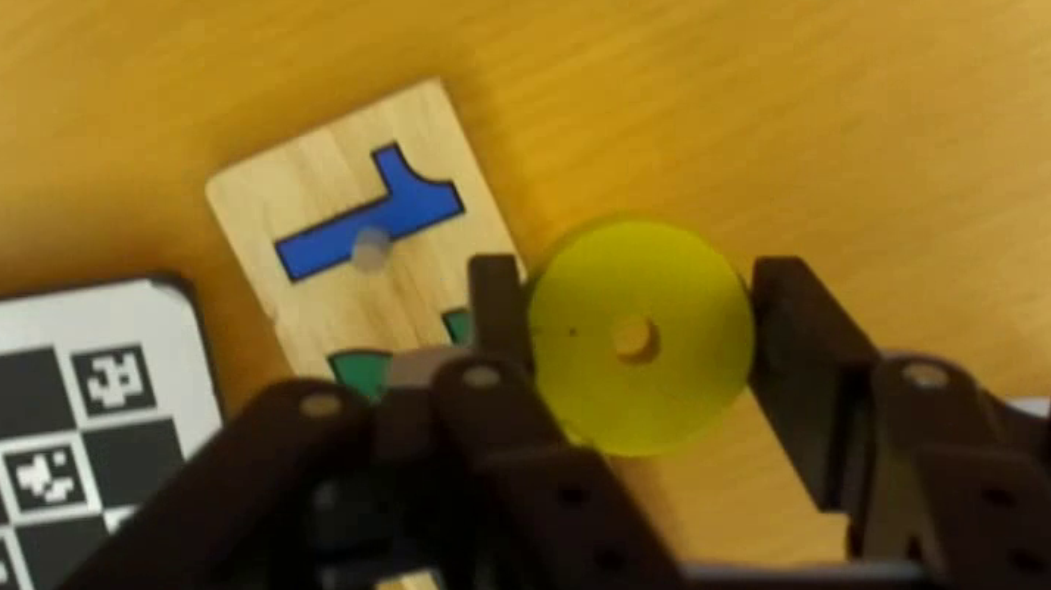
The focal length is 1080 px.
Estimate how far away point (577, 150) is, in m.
0.230
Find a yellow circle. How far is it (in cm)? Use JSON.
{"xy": [639, 309], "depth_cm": 16.8}
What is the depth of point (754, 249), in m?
0.235
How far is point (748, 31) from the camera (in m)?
0.224
